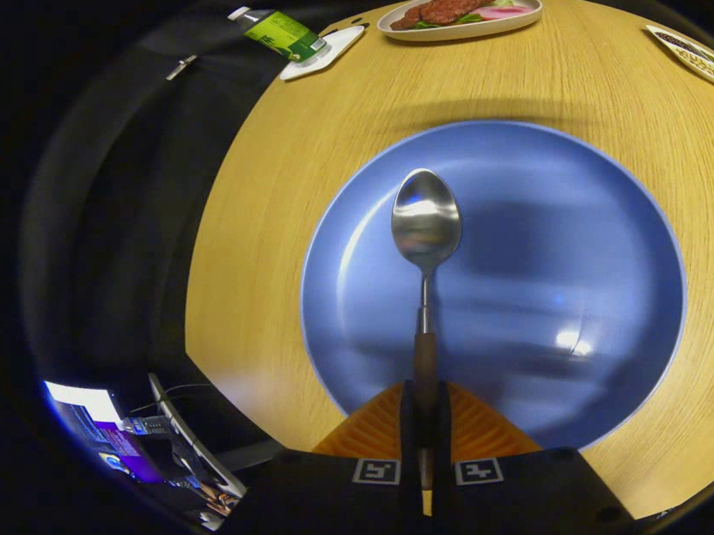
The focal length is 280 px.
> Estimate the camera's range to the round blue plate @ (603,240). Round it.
4 inches
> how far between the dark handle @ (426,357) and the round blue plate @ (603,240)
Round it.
4 inches
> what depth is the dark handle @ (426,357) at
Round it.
5 inches
